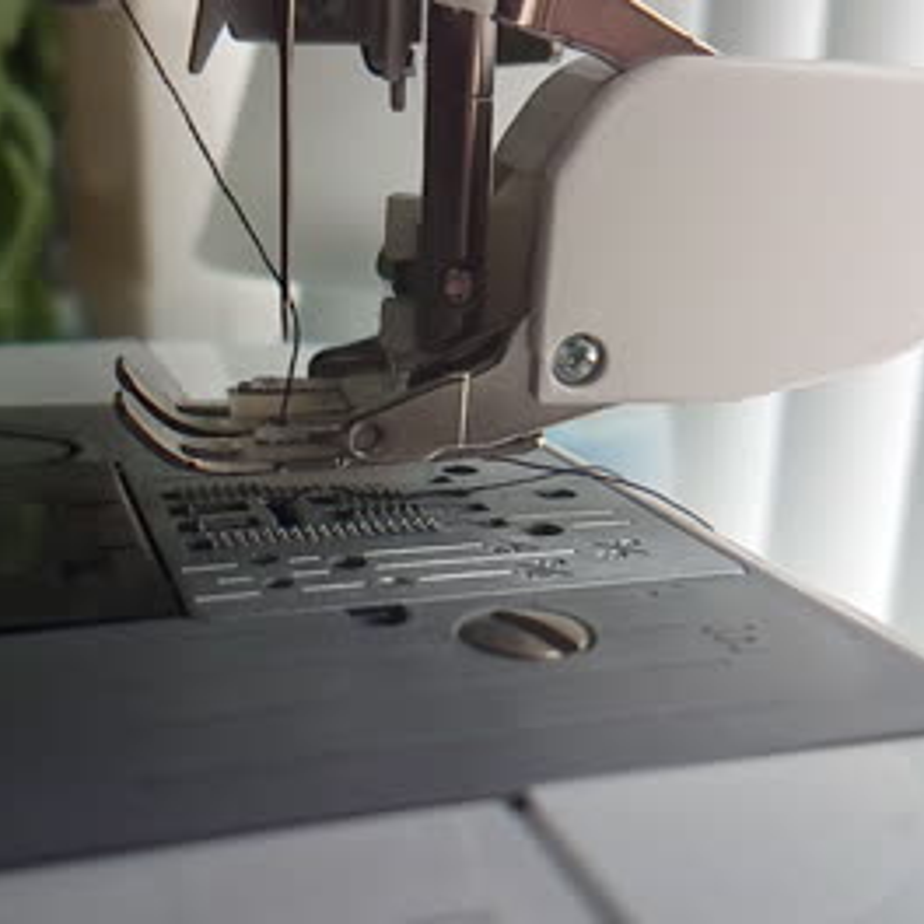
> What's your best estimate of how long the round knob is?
1.4cm
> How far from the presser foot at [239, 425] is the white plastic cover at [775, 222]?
7.0cm
